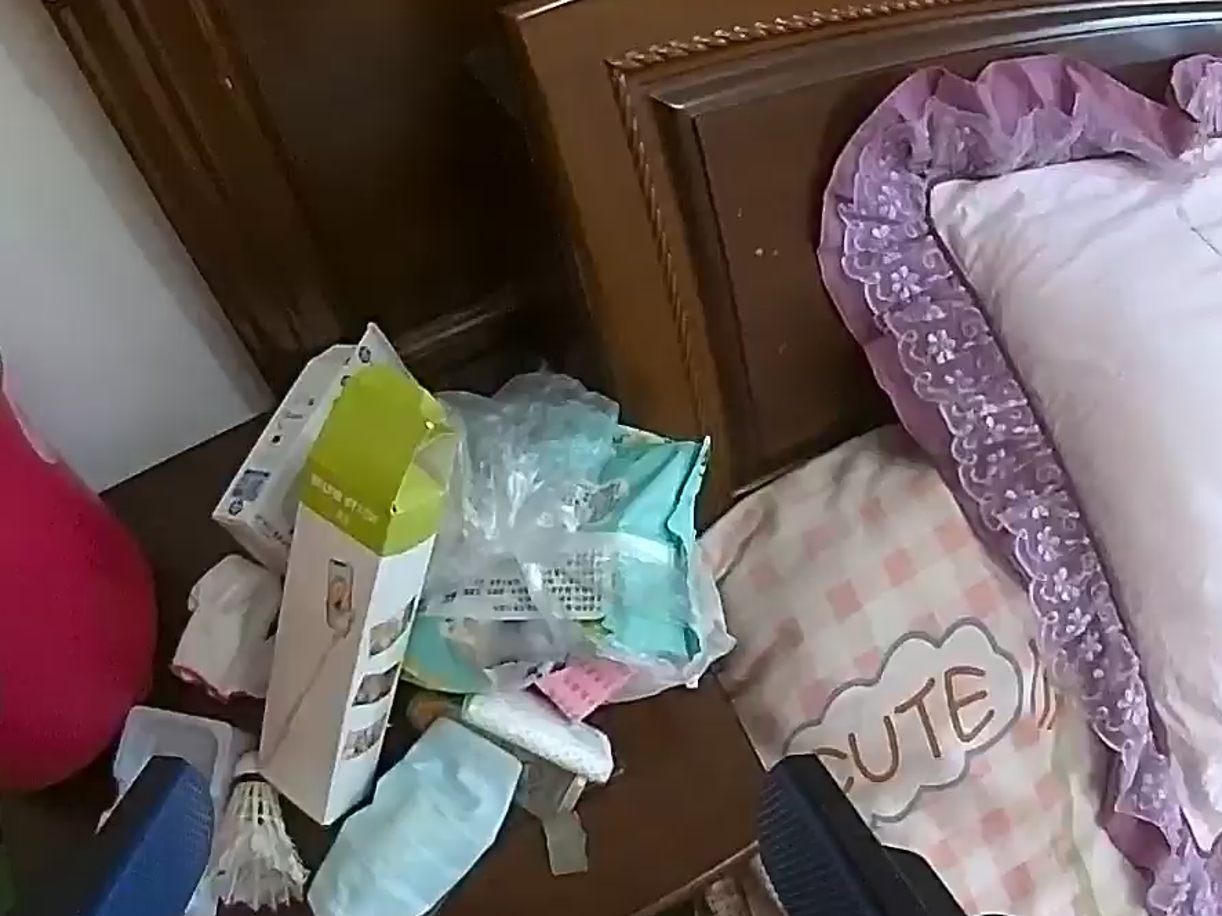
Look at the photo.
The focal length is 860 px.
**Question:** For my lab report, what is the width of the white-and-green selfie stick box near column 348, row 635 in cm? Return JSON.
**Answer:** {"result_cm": 6.3}

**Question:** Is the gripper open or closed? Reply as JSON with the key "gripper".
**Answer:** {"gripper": "open"}

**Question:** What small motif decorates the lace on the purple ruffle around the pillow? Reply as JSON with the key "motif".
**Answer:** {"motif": "flowers"}

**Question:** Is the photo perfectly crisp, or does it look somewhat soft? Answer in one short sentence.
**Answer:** The photo looks somewhat soft, with fine details smeared.

